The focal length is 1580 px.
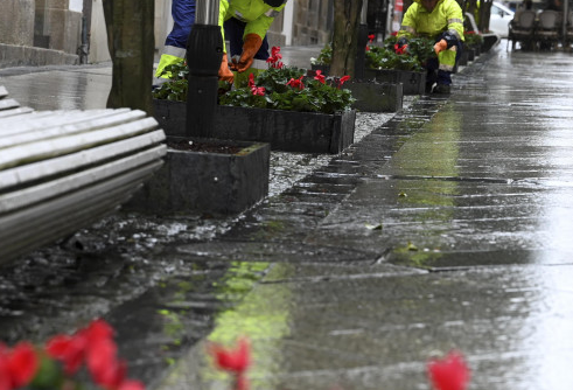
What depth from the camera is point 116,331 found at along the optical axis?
3.73m

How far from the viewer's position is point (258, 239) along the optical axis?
5.40 metres

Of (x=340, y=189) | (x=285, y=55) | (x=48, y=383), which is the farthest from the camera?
(x=285, y=55)

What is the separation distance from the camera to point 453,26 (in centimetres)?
1687

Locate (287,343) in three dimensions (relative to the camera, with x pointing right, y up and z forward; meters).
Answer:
(0.00, -0.35, 3.67)

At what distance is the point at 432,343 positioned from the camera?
372 cm

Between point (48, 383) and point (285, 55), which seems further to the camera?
point (285, 55)

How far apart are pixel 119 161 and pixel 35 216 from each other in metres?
0.73

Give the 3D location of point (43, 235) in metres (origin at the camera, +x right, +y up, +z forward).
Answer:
(-0.62, -0.10, 4.02)

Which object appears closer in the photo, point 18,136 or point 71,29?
point 18,136

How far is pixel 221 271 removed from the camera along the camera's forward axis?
4711mm

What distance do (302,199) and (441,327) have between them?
9.20 ft

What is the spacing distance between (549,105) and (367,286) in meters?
10.6

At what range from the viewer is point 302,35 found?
35.0m

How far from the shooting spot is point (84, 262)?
15.6ft

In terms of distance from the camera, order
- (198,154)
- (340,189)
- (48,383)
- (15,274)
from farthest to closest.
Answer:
(340,189)
(198,154)
(15,274)
(48,383)

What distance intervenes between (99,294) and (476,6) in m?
40.6

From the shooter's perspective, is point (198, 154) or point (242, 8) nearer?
point (198, 154)

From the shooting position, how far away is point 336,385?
10.7 feet

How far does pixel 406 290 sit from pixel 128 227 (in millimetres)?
1484

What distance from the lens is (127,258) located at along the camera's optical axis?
193 inches

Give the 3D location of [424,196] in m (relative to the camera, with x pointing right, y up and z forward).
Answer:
(0.61, -0.01, 6.96)

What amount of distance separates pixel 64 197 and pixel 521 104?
11.3 meters
